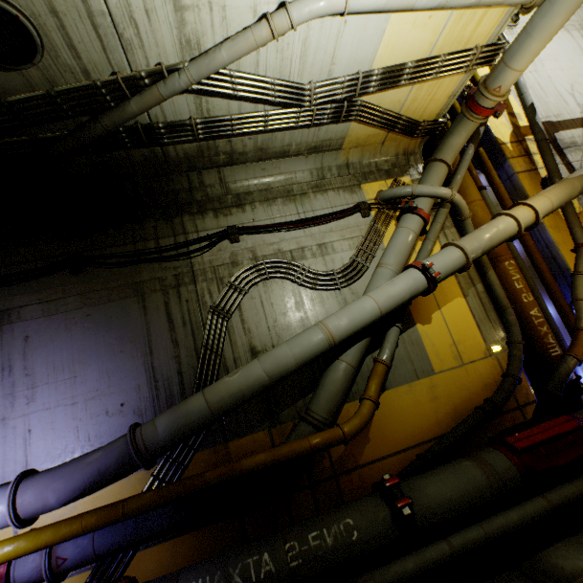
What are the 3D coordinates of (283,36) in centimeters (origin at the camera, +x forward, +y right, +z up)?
(428, -11, 360)

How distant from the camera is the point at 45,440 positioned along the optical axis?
4962 mm

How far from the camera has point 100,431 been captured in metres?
5.09

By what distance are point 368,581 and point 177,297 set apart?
16.5ft

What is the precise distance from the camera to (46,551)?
3.95 metres

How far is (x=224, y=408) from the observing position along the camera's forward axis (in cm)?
434

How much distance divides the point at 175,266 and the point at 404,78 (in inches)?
214

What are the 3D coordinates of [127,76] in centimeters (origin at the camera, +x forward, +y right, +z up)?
(409, -221, 290)

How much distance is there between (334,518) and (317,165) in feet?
21.8

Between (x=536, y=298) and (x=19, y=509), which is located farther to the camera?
(x=536, y=298)

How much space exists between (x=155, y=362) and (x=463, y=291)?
6442mm

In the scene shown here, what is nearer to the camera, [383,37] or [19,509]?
[19,509]

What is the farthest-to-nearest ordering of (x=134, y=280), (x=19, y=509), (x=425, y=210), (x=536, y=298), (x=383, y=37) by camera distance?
(x=536, y=298)
(x=425, y=210)
(x=134, y=280)
(x=383, y=37)
(x=19, y=509)

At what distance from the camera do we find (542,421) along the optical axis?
5.28 m

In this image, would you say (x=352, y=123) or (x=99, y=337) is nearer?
(x=99, y=337)

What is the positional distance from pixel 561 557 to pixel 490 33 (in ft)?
24.8

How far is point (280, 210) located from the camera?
266 inches

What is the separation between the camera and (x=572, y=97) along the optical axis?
359 inches

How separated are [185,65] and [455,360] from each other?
22.5ft

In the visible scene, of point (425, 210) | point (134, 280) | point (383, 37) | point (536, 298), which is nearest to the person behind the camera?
point (383, 37)

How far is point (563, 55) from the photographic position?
382 inches

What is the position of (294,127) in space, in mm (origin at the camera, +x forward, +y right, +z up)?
(5776, 52, 3112)

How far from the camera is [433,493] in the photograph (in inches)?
170
